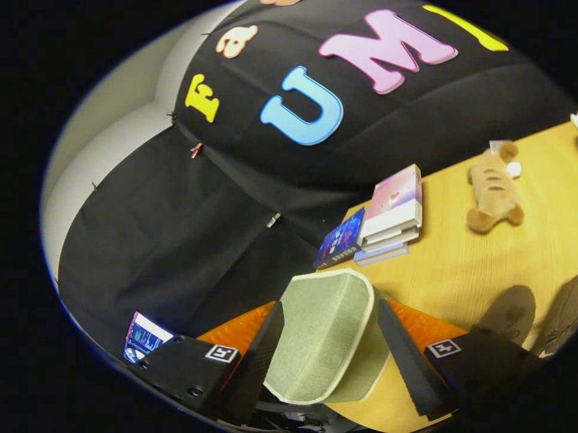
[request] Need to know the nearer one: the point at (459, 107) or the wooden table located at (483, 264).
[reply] the wooden table located at (483, 264)
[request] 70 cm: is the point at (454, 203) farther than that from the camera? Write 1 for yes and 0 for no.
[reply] 0
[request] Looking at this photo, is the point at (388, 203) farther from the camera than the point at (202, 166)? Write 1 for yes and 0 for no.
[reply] 0
